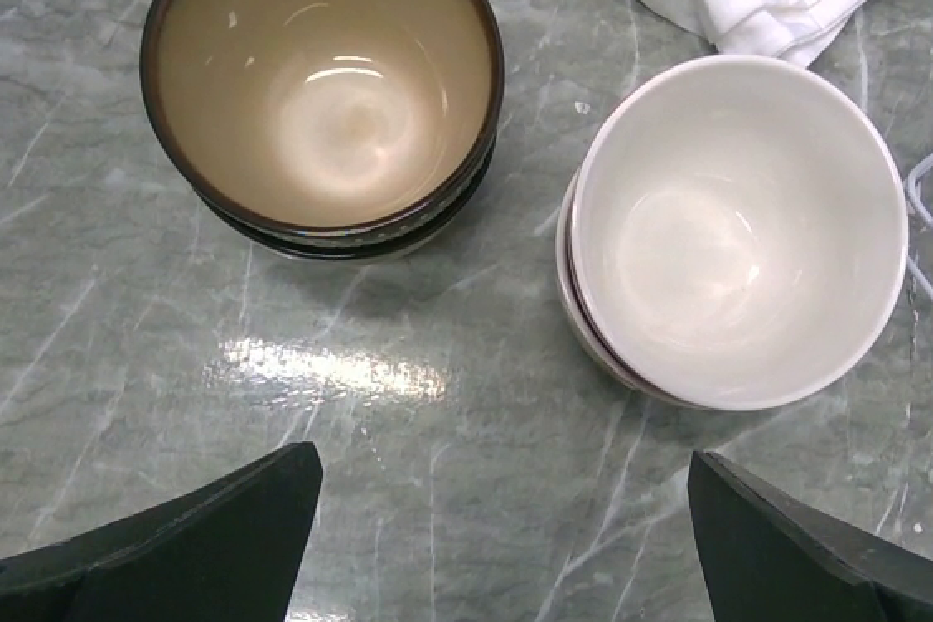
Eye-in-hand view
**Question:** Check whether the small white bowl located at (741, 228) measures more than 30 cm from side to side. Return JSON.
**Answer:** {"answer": false}

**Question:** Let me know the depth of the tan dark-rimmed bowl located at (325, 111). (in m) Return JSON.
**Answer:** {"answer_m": 0.250}

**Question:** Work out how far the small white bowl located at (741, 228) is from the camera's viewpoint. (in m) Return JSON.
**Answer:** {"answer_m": 0.262}

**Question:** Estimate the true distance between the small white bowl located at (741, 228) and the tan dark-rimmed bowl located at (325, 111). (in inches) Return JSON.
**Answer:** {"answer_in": 6.7}

